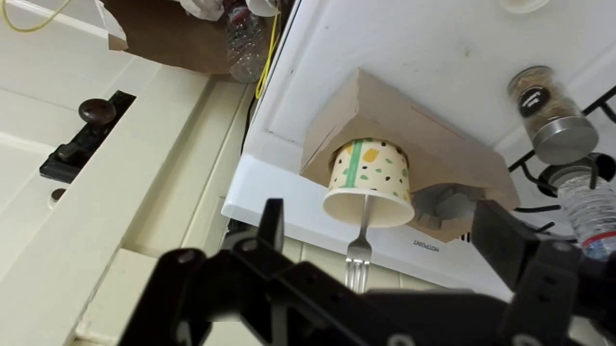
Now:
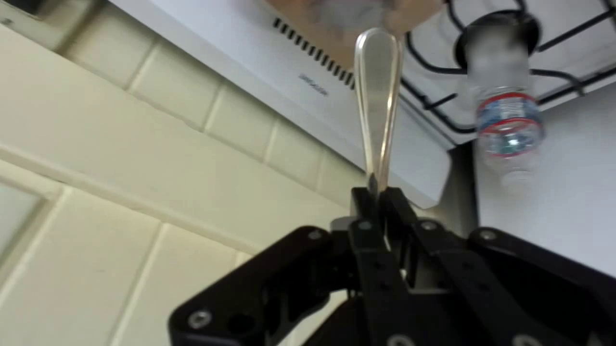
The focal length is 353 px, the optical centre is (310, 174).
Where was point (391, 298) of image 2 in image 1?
on the gripper
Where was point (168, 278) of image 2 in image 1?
out of view
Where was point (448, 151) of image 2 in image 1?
hidden
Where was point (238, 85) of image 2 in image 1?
hidden
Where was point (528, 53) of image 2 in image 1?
[614, 180]
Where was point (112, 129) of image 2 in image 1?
hidden
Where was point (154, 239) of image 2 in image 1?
out of view
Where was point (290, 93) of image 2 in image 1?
[411, 259]
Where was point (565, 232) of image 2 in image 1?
out of view
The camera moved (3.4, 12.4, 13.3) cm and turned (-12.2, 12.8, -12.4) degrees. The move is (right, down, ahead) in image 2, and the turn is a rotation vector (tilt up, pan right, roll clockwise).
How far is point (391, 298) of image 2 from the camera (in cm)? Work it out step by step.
Same point in image 1: it moves with the camera, so can't triangulate
Depth by eye ≈ 8.3 cm
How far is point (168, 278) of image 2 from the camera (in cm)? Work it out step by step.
Same point in image 1: out of view, so can't triangulate
Depth by eye ≈ 33.7 cm
